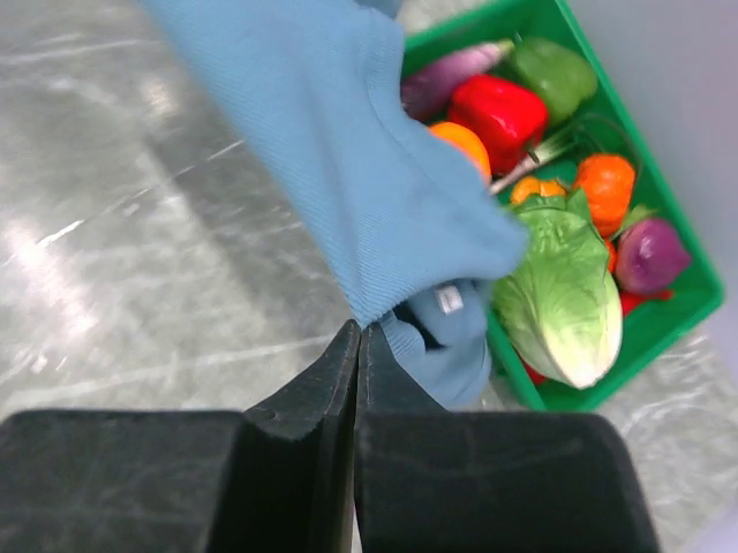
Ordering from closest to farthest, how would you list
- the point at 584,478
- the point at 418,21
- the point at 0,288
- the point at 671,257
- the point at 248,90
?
the point at 584,478 → the point at 248,90 → the point at 0,288 → the point at 671,257 → the point at 418,21

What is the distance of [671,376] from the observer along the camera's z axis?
50.1 cm

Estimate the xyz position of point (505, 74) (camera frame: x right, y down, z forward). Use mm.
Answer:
(126, -198, 446)

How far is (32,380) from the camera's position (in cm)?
35.4

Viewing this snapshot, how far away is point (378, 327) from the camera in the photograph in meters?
0.136

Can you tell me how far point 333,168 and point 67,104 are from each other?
1.132ft

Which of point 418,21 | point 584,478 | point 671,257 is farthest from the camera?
point 418,21

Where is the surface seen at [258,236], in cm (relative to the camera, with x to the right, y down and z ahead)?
(-10.7, -3.3, 40.6)

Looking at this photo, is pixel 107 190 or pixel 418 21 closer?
pixel 107 190

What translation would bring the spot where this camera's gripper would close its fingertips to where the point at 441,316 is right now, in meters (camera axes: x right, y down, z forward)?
(0.029, -0.003, 0.021)

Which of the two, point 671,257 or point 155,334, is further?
point 671,257

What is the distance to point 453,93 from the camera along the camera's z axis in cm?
42.7

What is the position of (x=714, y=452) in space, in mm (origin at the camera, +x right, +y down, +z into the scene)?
(379, 201, 505)

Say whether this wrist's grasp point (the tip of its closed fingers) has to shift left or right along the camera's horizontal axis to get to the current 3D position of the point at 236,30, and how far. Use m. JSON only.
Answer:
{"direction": "left", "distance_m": 0.047}

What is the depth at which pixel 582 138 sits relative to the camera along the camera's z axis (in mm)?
466

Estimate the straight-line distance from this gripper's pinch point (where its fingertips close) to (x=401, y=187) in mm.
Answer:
57

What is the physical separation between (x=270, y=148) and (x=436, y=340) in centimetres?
9.4

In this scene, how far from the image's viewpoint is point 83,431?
0.033 metres

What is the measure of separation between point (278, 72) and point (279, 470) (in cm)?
15.6

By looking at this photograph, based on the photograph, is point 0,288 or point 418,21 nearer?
point 0,288

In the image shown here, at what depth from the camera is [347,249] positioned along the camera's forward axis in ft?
0.486

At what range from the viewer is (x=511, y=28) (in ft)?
1.515

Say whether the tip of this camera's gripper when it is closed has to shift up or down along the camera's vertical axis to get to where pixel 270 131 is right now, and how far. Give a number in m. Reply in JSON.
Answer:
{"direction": "up", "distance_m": 0.068}

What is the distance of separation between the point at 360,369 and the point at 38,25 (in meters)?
0.458

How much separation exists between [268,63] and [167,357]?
0.291 meters

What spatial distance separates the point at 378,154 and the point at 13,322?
35.2 cm

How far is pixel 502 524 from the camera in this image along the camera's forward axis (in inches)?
1.14
